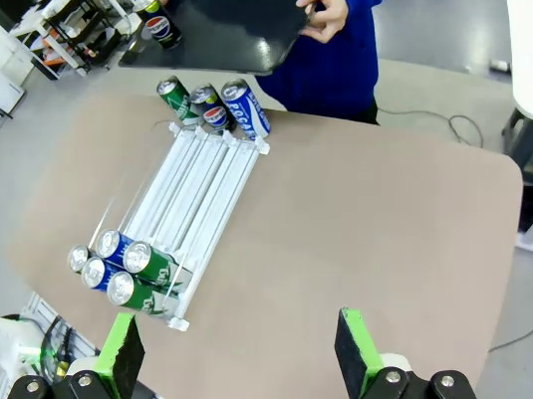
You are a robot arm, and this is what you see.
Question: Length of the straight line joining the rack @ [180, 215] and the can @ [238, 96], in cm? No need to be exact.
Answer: 26cm

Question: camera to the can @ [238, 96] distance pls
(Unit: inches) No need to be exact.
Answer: 24in

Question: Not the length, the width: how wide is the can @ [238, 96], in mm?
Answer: 51mm

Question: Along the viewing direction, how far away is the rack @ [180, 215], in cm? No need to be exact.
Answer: 70cm

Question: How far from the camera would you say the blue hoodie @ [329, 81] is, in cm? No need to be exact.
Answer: 79cm

